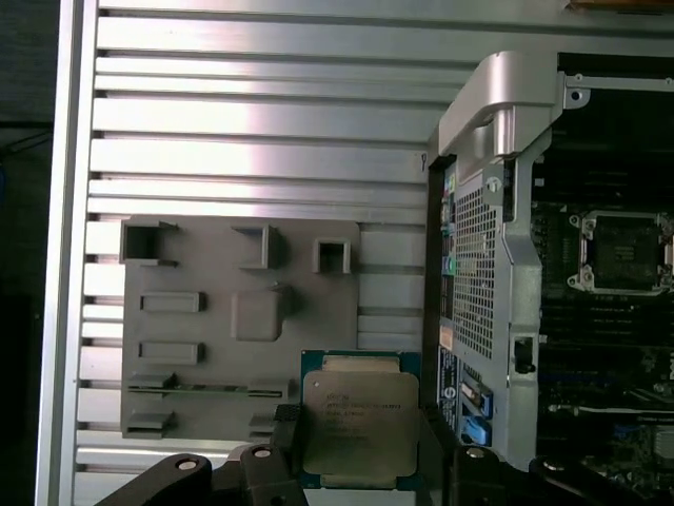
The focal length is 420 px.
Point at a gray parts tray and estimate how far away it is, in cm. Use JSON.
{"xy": [258, 297], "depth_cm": 25.1}
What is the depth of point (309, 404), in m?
0.152
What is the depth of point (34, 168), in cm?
125.2
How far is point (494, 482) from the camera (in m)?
0.097
